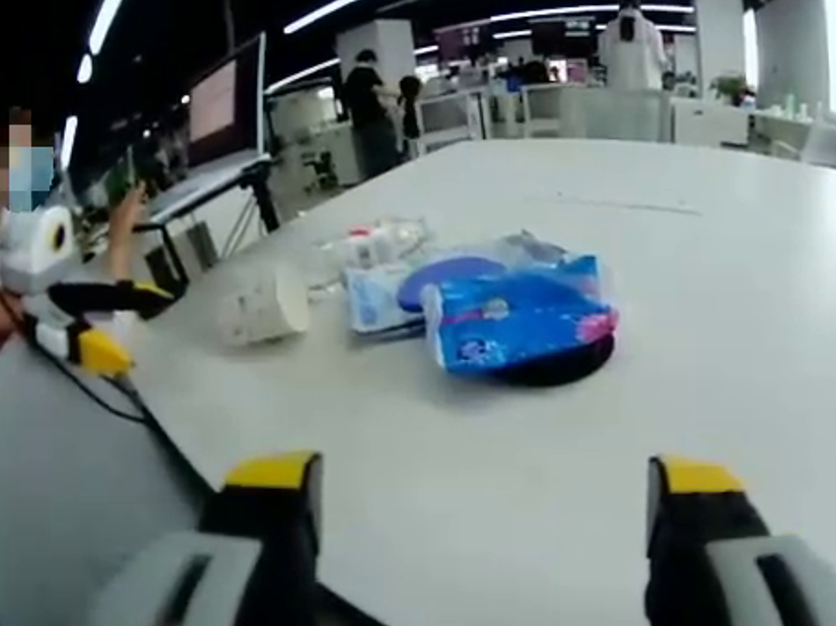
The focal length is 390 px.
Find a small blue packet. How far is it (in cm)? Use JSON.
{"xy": [487, 324], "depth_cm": 27.1}
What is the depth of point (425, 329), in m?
0.338
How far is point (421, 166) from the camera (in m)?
0.978
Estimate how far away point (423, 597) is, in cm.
14.2
